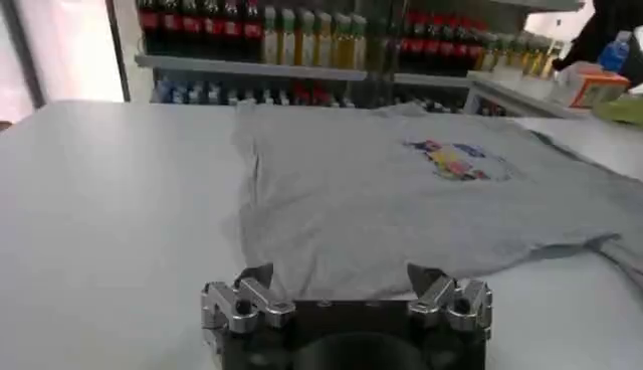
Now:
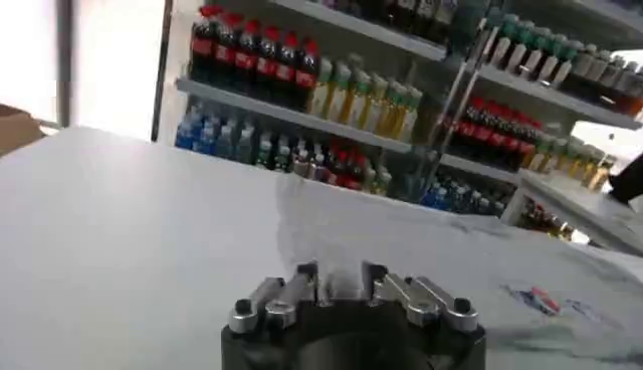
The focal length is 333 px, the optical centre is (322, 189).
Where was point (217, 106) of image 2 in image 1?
[181, 75]
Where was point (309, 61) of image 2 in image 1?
[253, 12]
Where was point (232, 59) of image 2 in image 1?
[181, 26]
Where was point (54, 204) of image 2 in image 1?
[61, 147]
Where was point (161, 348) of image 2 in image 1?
[148, 198]
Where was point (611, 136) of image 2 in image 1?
[558, 22]
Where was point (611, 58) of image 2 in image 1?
out of view
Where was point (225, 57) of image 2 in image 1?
[174, 25]
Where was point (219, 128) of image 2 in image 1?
[187, 95]
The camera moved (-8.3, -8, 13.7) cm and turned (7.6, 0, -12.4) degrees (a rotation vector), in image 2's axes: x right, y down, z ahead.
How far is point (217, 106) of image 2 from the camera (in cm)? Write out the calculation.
Same point in image 1: (181, 75)
Lens distortion: small
Corrected for the turn = (181, 75) rotated by (-7.6, 0, 12.4) degrees = (209, 96)
Parallax in y = 96 − 106 = -10 px
Pixels from centre = 96 − 189 = -93 px
Depth = (focal length × move down − pixels from centre × move ahead) / parallax = (333 × (-8) − (-93) × 13.7) / (-10) = (-2664 − (-1274.1)) / (-10) = -1389.9 / (-10) = 139.0 cm
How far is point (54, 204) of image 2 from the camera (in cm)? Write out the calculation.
Same point in image 1: (61, 147)
Lens distortion: small
Corrected for the turn = (61, 147) rotated by (-7.6, 0, 12.4) degrees = (76, 137)
Parallax in y = 137 − 204 = -67 px
Pixels from centre = 137 − 189 = -52 px
Depth = (focal length × move down − pixels from centre × move ahead) / parallax = (333 × (-8) − (-52) × 13.7) / (-67) = (-2664 − (-712.4)) / (-67) = -1951.6 / (-67) = 29.1 cm
